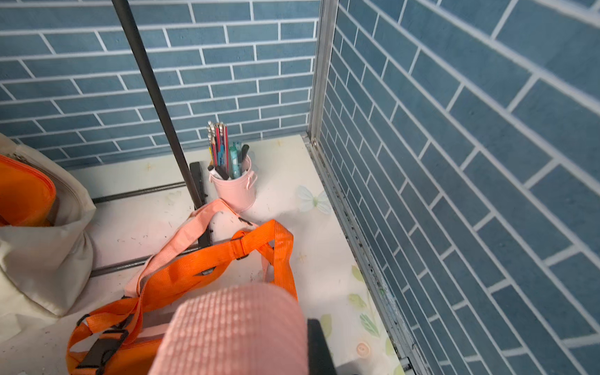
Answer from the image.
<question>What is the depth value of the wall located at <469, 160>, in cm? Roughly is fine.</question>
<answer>30 cm</answer>
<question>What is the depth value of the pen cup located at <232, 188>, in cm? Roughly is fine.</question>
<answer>54 cm</answer>
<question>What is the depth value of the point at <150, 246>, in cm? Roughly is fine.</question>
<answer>53 cm</answer>
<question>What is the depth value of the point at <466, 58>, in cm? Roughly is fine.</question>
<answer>29 cm</answer>
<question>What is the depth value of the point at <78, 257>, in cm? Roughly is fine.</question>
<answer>46 cm</answer>
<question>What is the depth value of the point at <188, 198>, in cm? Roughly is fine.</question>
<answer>61 cm</answer>
